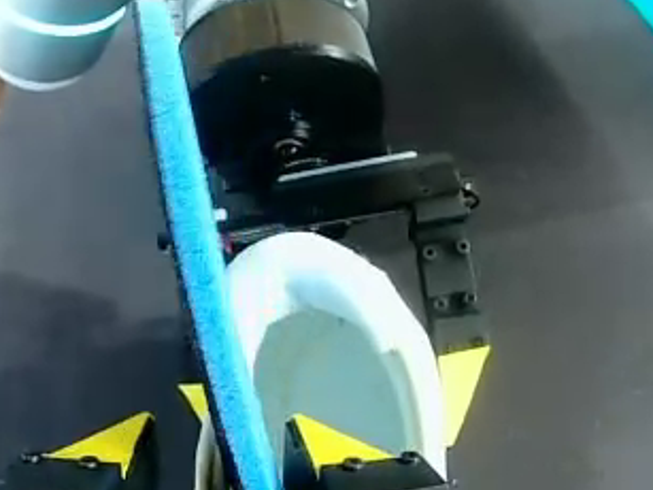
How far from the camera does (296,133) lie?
13.7cm

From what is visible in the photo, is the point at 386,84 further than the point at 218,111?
Yes

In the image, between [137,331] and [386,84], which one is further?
[386,84]

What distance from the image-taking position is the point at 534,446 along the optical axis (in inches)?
7.01

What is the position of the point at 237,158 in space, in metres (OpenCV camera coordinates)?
(-0.030, -0.030, 0.149)

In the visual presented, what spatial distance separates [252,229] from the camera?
7.19 inches

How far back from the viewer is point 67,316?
261 millimetres

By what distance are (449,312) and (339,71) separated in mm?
94

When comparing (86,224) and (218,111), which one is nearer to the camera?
(218,111)

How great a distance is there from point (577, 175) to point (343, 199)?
151 millimetres

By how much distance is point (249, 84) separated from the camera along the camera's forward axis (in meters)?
0.120

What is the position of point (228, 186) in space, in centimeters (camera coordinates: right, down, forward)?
(-3.9, -2.4, 17.8)

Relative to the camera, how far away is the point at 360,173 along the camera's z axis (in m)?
0.171

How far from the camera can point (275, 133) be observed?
0.138m

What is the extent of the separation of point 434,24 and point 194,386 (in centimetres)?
28.7

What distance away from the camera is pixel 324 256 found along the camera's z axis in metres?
0.110

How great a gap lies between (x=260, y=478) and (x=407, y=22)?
12.46 inches

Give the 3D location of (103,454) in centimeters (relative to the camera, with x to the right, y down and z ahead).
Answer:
(-4.8, 4.8, 8.3)

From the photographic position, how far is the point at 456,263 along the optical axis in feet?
0.559

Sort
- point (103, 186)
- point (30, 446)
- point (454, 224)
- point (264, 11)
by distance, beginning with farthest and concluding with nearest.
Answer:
point (103, 186) → point (30, 446) → point (454, 224) → point (264, 11)

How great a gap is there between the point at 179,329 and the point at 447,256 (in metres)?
0.152

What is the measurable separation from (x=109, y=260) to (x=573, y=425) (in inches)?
11.41

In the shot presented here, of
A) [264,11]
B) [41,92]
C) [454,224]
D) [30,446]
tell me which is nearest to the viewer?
[264,11]
